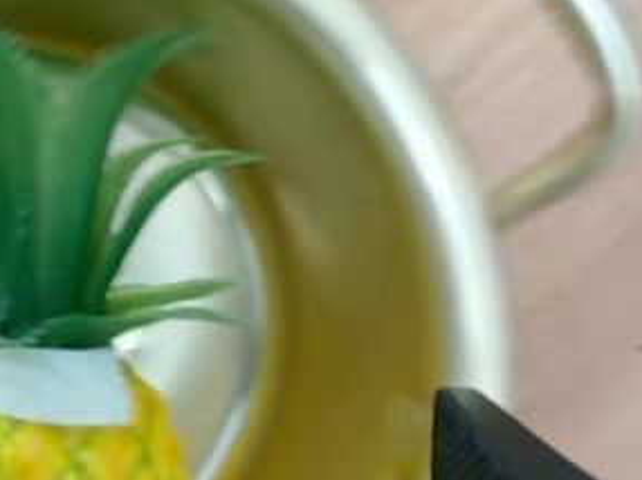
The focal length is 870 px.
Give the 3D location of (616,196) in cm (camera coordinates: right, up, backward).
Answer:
(8.4, 1.3, -24.9)

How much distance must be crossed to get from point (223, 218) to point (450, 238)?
74mm

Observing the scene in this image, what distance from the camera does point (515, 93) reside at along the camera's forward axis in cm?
23.5

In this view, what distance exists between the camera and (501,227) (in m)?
0.235

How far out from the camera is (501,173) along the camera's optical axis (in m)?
0.235

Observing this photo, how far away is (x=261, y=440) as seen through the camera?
206mm

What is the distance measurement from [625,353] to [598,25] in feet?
0.306

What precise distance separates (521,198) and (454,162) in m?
0.099

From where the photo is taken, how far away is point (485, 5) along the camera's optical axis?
0.231 meters

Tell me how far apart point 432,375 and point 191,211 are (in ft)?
0.250

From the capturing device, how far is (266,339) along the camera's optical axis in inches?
8.19

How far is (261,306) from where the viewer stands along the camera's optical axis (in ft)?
0.680

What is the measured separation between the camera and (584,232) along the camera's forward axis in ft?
0.805

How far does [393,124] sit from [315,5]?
2.3 centimetres

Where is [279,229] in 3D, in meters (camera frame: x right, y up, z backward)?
(-0.010, 0.002, -0.198)

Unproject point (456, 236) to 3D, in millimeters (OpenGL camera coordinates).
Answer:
(22, 1, -144)

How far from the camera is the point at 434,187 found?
0.142 meters

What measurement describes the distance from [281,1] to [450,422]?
0.221ft
